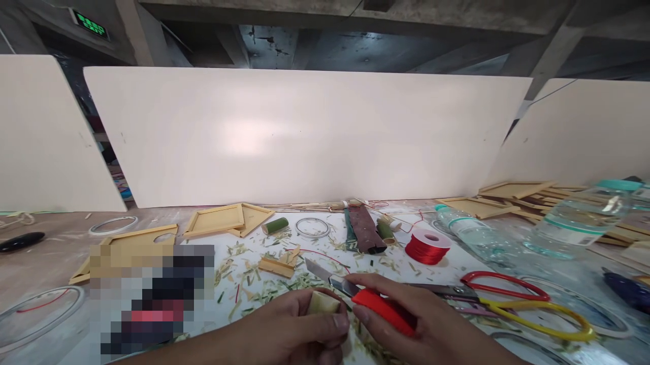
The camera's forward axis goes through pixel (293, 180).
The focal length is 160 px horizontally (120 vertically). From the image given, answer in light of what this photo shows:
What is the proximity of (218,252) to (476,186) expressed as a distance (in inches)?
36.16

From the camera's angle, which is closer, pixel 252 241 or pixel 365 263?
pixel 365 263

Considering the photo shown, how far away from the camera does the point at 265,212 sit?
47.5 centimetres

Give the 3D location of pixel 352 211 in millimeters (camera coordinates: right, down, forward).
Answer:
(179, 126, 489)

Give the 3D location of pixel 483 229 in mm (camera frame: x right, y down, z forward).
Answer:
(407, 137, 343)

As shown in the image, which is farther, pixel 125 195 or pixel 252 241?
pixel 125 195

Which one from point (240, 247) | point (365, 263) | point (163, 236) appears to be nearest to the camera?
point (365, 263)

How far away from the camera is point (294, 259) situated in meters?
0.31

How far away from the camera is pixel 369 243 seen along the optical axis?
32.7cm

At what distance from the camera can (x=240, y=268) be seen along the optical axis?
0.29 metres

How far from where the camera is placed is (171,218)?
1.535 ft

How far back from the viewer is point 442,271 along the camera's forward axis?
11.54 inches

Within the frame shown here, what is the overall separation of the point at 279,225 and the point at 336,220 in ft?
0.53

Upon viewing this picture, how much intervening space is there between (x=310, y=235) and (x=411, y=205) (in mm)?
415

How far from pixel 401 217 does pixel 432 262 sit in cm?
18.5

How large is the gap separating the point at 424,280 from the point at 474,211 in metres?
0.41

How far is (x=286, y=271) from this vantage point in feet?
0.93

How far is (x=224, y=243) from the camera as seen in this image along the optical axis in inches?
13.95

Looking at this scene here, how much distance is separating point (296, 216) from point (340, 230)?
0.423 feet

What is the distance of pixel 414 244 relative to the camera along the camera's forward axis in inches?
12.26

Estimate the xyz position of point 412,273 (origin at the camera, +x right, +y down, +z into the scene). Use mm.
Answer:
(213, 219, 286)

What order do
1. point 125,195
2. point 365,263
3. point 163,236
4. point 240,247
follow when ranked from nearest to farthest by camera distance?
1. point 365,263
2. point 240,247
3. point 163,236
4. point 125,195
